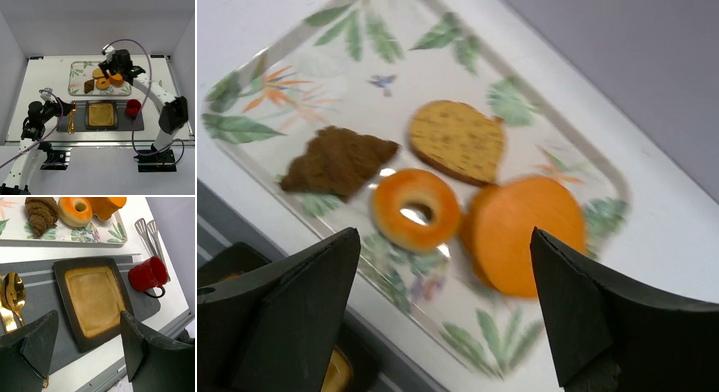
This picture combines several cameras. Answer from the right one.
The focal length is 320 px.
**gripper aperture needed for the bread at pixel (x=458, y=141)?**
4.5 inches

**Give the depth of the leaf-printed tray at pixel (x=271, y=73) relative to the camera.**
14.1 inches

